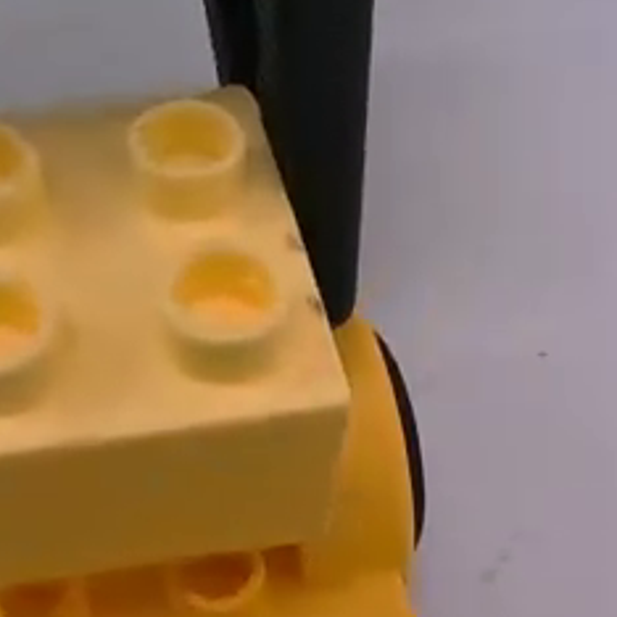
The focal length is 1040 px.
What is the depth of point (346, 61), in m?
0.079
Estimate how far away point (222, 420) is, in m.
0.070
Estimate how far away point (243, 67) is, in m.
0.102
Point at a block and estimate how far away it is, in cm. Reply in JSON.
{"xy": [117, 391], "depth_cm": 7.1}
